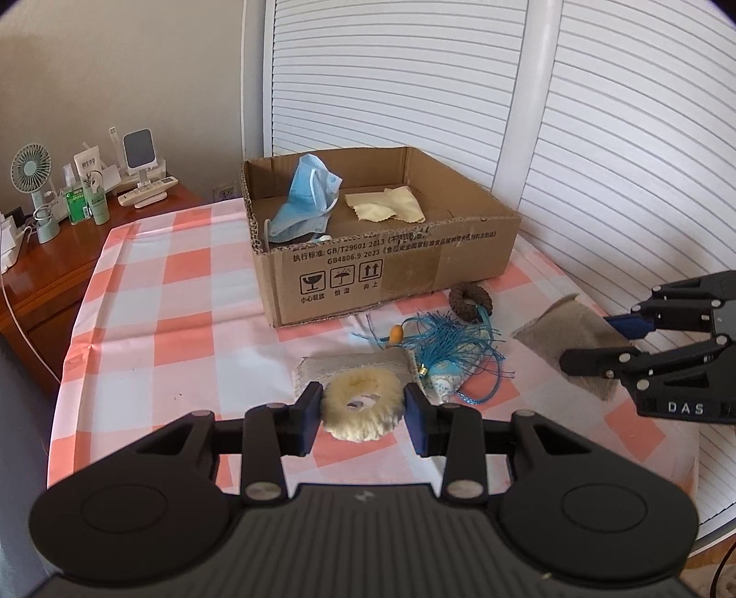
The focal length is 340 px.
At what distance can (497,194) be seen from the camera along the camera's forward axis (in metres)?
0.495

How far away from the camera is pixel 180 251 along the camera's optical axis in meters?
0.364

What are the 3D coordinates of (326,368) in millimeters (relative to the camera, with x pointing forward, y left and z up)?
(242, 27, -43)

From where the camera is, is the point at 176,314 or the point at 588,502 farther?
the point at 176,314

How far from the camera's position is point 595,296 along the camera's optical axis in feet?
1.457

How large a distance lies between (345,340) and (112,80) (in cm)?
89.5

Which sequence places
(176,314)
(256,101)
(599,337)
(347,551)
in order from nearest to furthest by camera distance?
(347,551) → (599,337) → (176,314) → (256,101)

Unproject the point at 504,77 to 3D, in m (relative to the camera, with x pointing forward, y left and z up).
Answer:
(0.416, -0.222, 0.365)

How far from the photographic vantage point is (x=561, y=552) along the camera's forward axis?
0.125ft

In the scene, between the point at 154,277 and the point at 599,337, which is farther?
the point at 154,277

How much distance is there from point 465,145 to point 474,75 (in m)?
0.132

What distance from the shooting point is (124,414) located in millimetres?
205

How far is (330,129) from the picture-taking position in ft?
2.445

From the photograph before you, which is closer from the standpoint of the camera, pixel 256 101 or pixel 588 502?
pixel 588 502

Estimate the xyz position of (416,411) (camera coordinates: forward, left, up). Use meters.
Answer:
(0.112, -0.018, -0.035)

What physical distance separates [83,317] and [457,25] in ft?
2.232

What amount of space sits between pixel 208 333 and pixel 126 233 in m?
0.260

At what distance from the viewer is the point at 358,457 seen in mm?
208

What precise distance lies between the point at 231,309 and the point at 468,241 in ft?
0.745

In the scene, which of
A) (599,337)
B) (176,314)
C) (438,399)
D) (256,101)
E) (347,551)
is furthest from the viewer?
(256,101)

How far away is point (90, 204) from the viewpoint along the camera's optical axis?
485mm

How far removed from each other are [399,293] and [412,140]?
0.434m

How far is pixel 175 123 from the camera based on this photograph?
29.47 inches
